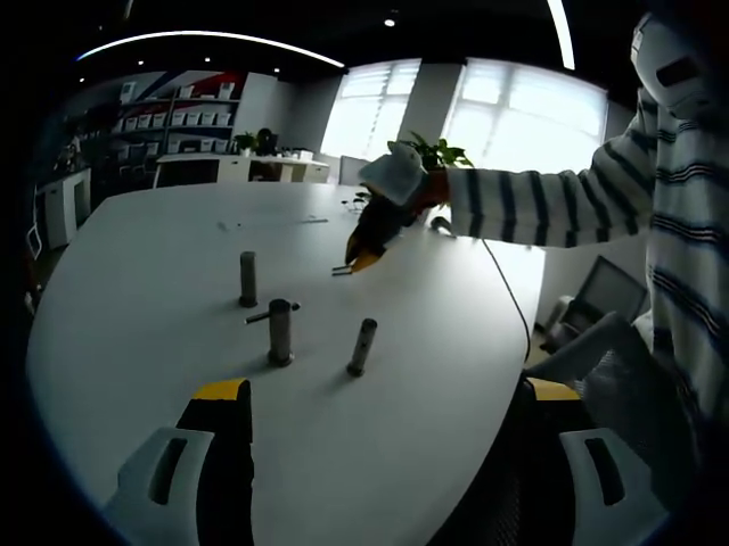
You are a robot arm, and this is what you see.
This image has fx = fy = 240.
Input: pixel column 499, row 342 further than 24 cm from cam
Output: yes
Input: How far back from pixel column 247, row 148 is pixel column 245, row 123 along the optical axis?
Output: approximately 118 cm
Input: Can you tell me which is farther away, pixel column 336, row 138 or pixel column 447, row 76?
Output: pixel column 336, row 138
